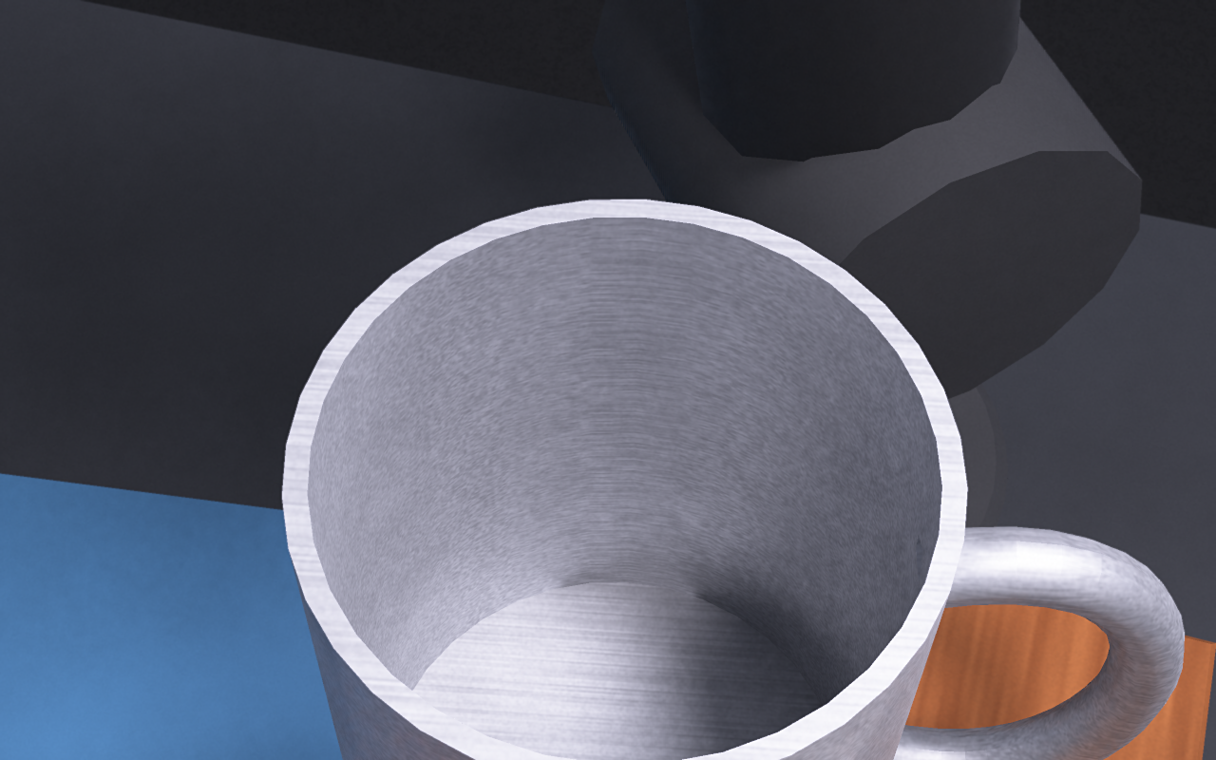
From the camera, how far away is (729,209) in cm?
42.3

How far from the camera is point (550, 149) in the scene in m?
0.671

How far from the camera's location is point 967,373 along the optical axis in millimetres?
461

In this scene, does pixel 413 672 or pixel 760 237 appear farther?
pixel 413 672

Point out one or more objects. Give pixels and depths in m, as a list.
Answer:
- mug [663,512]: 0.324 m

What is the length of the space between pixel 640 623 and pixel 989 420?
0.829 feet

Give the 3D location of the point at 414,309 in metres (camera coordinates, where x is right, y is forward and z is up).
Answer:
(-0.025, 0.258, 0.009)

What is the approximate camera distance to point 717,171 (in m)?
0.424

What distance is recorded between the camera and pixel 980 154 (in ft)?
1.295

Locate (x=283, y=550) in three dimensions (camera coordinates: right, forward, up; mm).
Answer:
(-96, 584, -50)

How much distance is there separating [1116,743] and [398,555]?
10.8 centimetres

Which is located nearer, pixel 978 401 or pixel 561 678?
pixel 561 678

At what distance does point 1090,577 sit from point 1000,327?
0.206 m

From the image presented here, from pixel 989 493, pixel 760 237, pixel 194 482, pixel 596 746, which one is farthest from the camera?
pixel 194 482

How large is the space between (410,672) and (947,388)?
18.1cm

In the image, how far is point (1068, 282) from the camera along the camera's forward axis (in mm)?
446

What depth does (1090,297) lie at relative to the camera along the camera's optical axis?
0.456 meters

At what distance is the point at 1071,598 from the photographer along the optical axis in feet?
0.819
